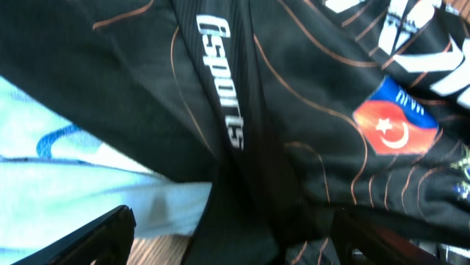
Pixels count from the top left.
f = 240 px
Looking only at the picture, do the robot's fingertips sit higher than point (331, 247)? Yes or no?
yes
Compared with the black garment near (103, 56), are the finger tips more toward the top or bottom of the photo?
bottom
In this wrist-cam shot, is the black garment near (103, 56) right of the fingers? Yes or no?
no
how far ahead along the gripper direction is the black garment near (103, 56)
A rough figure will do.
6 cm
